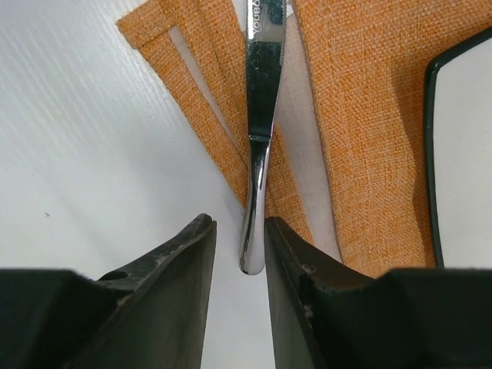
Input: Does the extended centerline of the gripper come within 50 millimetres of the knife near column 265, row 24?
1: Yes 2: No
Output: 2: No
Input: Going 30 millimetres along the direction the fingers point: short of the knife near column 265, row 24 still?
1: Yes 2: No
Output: 1: Yes
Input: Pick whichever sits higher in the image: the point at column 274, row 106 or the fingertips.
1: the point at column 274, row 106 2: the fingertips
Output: 1: the point at column 274, row 106
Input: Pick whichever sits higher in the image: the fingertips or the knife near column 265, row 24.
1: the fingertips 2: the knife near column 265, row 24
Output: 2: the knife near column 265, row 24
